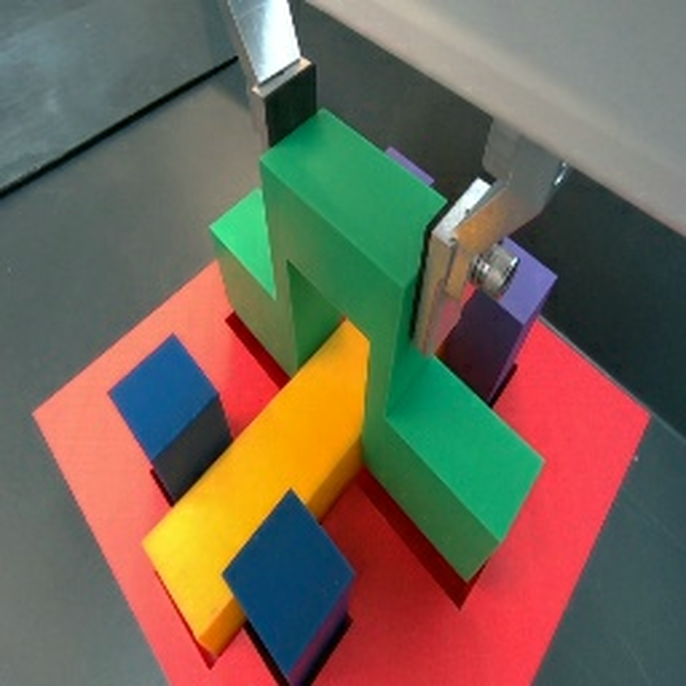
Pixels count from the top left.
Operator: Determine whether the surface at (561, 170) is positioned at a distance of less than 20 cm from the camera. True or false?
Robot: True.
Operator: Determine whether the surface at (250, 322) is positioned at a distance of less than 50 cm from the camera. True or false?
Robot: True.
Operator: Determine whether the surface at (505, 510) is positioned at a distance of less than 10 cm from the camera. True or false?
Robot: False.
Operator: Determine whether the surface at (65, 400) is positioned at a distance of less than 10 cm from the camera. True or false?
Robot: False.
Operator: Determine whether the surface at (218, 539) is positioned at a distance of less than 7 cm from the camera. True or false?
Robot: False.
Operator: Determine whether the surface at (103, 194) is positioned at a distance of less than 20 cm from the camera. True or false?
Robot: False.
